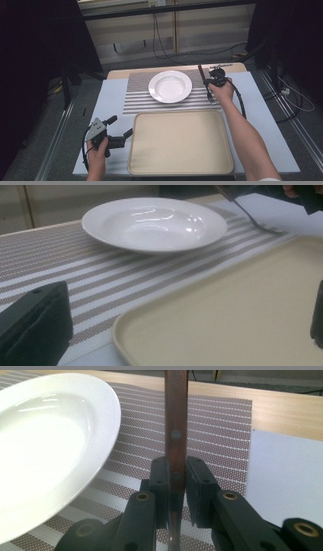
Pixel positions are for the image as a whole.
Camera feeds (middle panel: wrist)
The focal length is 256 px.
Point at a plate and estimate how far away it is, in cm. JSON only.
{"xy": [153, 224], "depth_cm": 43.7}
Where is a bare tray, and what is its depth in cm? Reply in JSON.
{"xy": [243, 327], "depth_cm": 23.9}
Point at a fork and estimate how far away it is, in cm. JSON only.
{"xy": [243, 209], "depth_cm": 53.0}
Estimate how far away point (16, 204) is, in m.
1.30
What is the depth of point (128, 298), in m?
0.27
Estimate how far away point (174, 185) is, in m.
1.52
